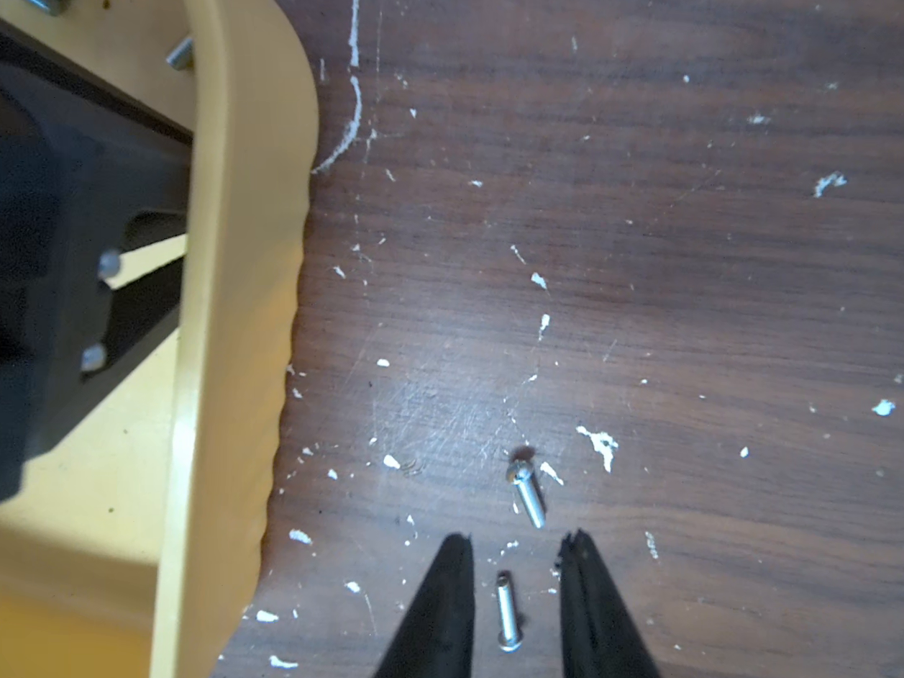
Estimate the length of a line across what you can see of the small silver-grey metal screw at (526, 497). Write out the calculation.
Real span ≈ 2.6 cm
Edge pixels: (516, 460), (535, 528)
Span in pixels = √((535 − 516)² + (528 − 460)²) = 71 px
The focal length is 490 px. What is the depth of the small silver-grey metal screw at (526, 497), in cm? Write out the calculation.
Depth = focal length × real span ÷ span in pixels = 490 × 2.6 ÷ 71 = 17.9 cm
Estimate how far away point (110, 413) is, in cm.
17.3
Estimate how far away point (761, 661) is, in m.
0.181
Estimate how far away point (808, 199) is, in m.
0.149
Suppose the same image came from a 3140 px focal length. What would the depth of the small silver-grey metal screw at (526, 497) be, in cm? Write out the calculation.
Depth = focal length × real span ÷ span in pixels = 3140 × 2.6 ÷ 71 = 115.0 cm
